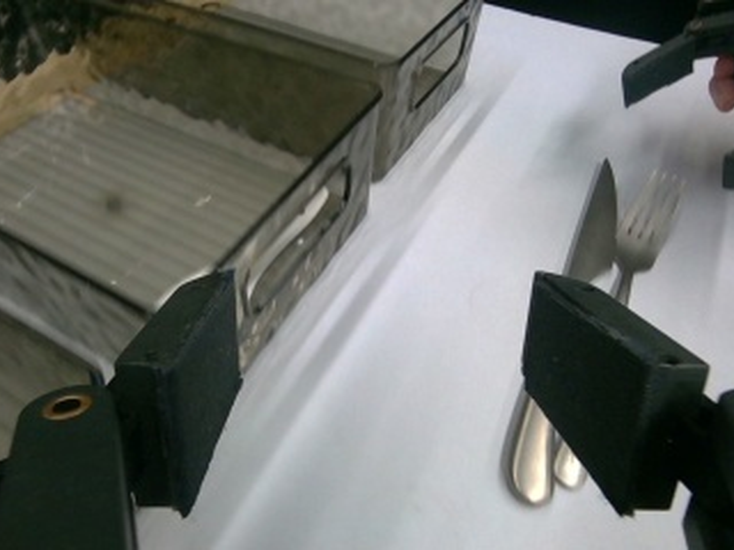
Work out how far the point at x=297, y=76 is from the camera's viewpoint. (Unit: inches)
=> Depth: 10.4 inches.
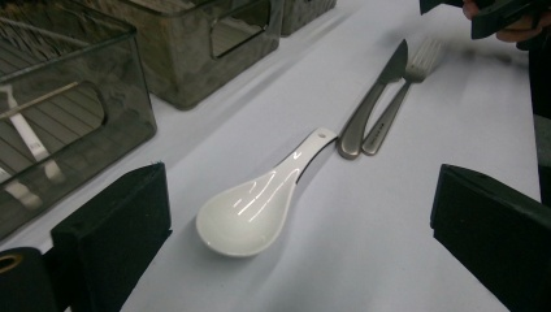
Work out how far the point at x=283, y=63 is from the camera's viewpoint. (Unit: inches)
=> Depth: 11.6 inches.
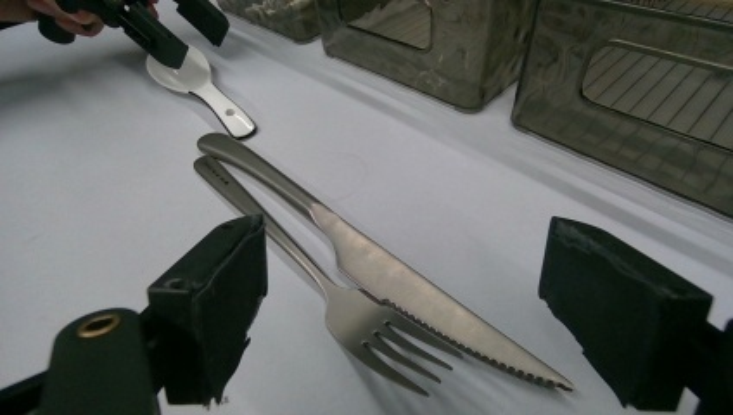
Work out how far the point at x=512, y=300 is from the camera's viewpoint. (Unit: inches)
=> Depth: 5.9 inches.
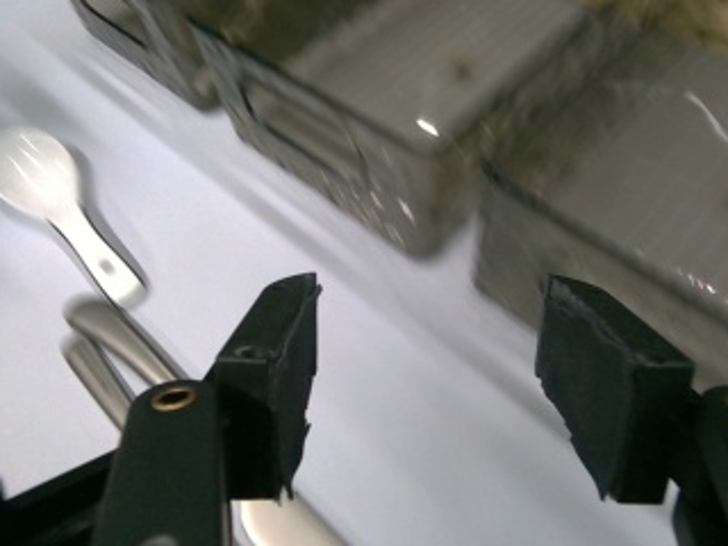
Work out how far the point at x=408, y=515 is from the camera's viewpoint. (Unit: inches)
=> Depth: 7.2 inches.
